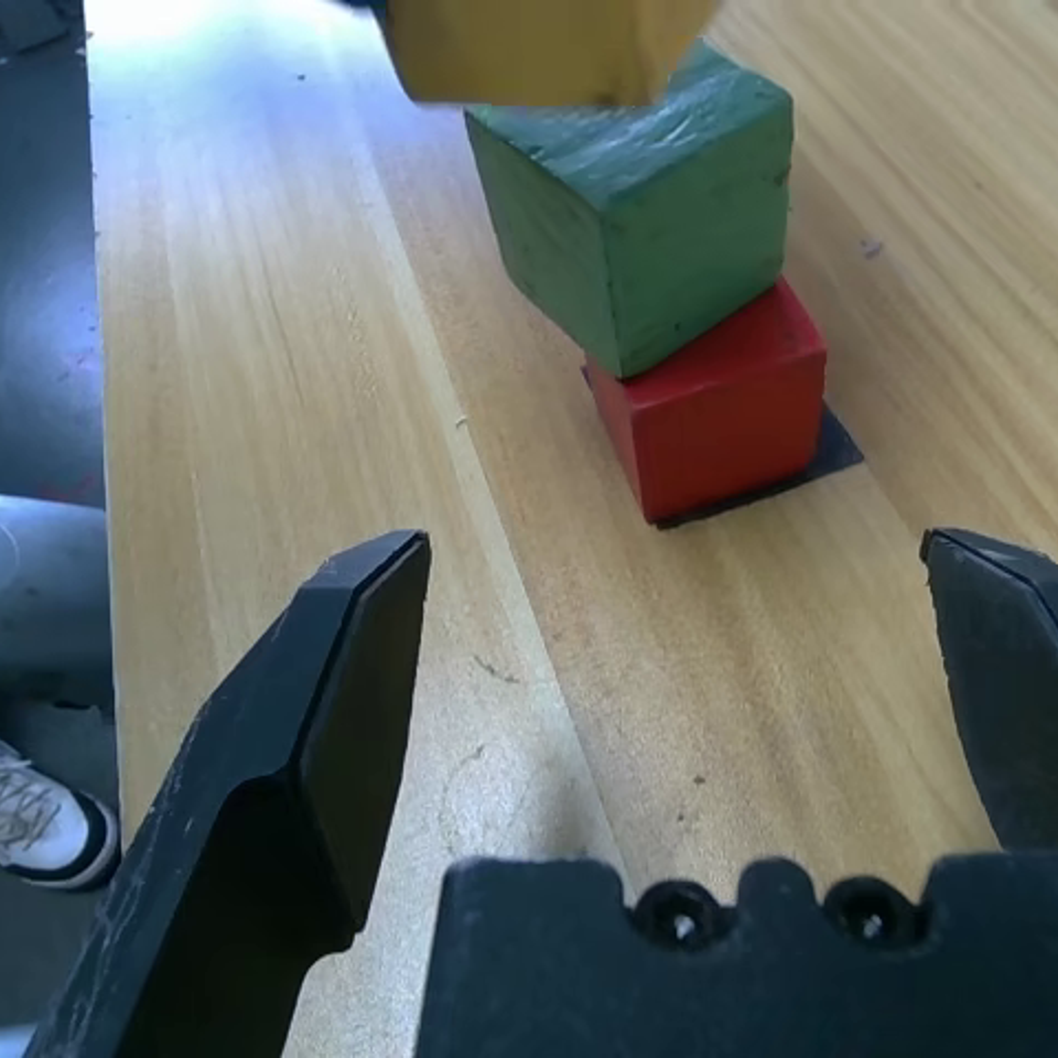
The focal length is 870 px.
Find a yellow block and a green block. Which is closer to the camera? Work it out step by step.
Yellow block: pixel (532, 42), depth ≈ 11.1 cm
Green block: pixel (642, 210), depth ≈ 13.3 cm
Comparison: 11.1 < 13.3
Closer: yellow block
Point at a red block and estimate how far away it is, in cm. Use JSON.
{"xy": [713, 417], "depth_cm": 16.6}
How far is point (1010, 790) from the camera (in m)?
0.097
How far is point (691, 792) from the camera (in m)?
0.157
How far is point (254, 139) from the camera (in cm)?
29.6
